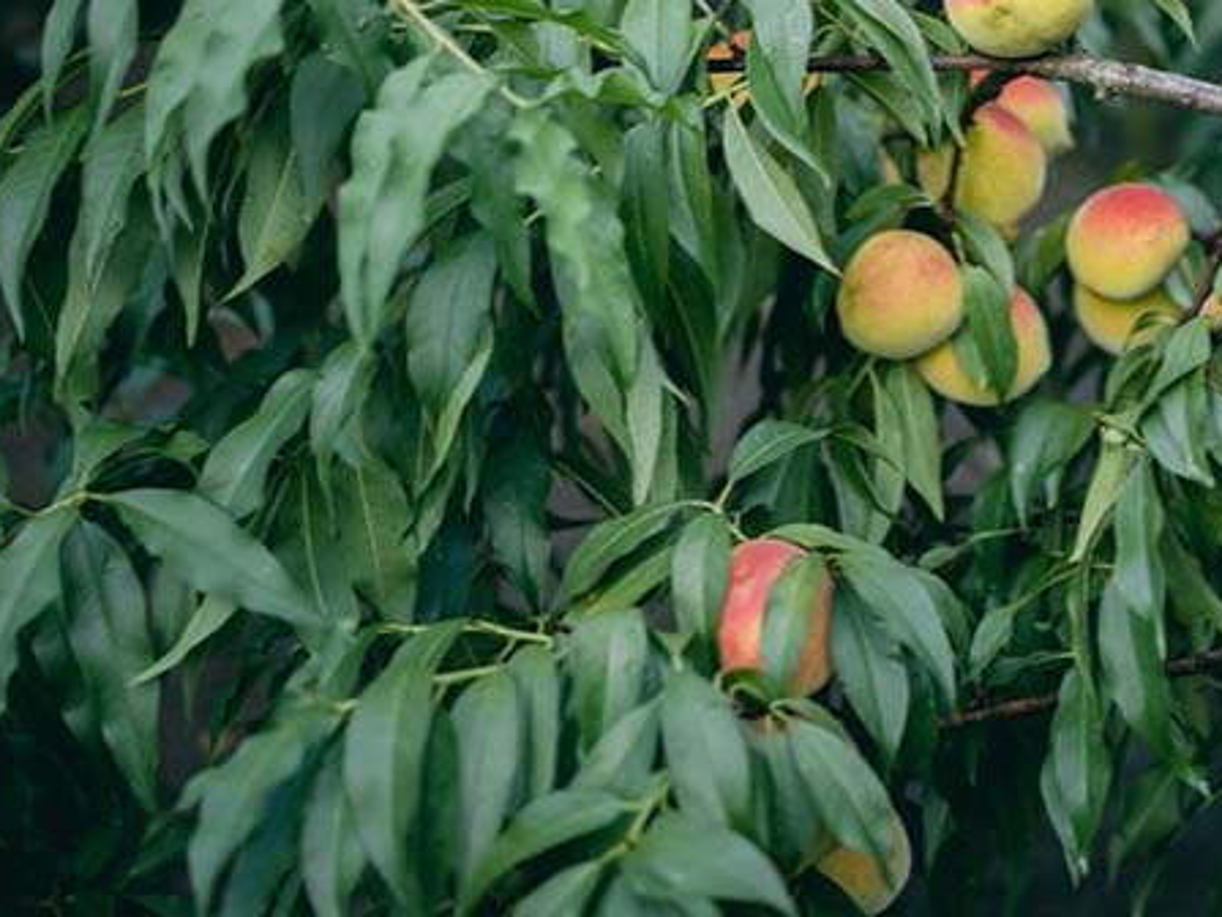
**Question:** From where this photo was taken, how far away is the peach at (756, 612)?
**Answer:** 127.6 centimeters, roughly.

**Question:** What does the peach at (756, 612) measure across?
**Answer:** 7.2 centimeters wide.

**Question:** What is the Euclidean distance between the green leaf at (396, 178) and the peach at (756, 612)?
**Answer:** They're about 30.0 centimeters apart.

